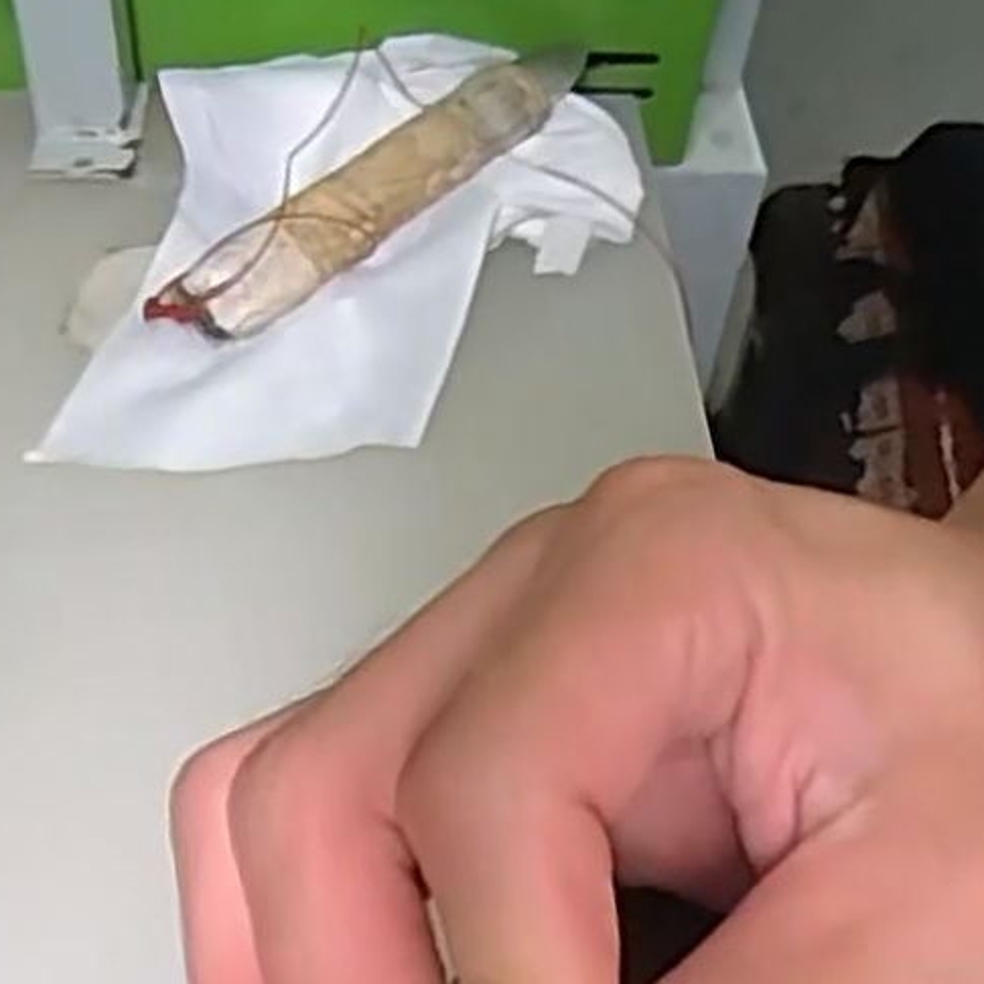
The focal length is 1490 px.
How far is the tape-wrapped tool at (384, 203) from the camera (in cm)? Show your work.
Edge pixels: (182, 326), (575, 50)
Actual size parallel to the image plane ≈ 15.1 cm
Apparent size = √((575 − 182)² + (326 − 50)²) = 480 px
Depth = focal length × actual size / apparent size = 1490 × 15.1 / 480 = 46.9 cm
